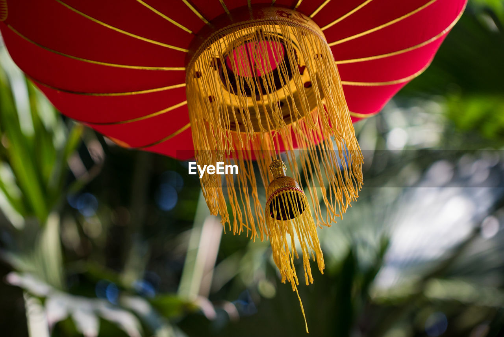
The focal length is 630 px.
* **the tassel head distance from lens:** 52.6 centimetres.
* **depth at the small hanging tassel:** 53.5 centimetres.
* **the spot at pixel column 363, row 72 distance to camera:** 59.6 centimetres.
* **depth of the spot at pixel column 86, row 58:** 52.5 centimetres.
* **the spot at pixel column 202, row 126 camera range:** 53.2 centimetres.
